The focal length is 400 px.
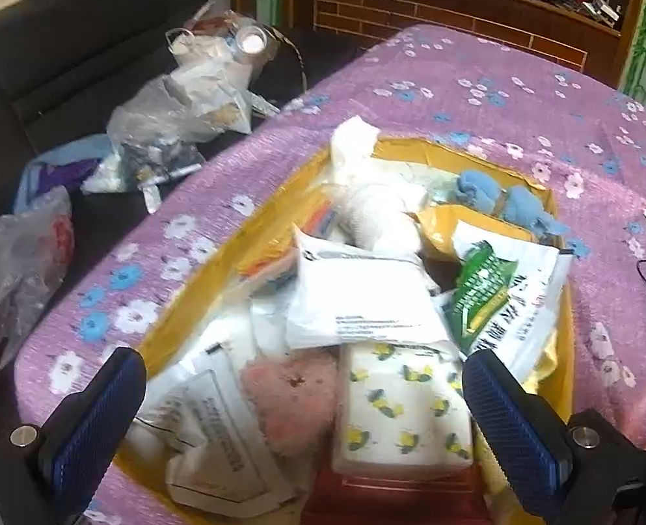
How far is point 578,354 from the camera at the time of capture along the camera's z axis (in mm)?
211

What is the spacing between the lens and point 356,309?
15.9cm

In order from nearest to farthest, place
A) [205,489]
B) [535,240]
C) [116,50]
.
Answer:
[205,489], [535,240], [116,50]

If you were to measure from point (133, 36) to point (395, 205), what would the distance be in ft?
3.523

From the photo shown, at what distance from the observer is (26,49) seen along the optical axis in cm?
65.1

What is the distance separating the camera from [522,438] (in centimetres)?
7.3

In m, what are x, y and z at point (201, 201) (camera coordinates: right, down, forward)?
(-0.090, -0.044, 0.283)

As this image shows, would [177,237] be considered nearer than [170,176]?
Yes

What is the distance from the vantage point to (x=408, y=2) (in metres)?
1.034

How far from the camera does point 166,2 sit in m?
0.964

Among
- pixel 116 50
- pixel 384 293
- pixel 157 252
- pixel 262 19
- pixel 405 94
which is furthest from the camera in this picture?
pixel 262 19

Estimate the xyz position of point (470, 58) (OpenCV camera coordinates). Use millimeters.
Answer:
(247, -328, 561)

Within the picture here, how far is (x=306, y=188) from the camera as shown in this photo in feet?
0.877

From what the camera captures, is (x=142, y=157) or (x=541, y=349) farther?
(x=142, y=157)

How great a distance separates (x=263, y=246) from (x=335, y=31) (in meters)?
1.308

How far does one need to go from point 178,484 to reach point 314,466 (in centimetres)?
5.9

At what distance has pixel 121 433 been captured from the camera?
0.084 meters

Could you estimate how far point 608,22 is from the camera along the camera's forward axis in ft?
2.661

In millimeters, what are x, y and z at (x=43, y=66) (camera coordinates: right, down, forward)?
(-674, -465, 701)

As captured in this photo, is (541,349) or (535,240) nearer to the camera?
(541,349)

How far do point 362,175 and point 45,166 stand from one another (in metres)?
0.814

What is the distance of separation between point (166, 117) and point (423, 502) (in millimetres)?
806

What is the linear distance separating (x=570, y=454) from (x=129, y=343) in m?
0.210
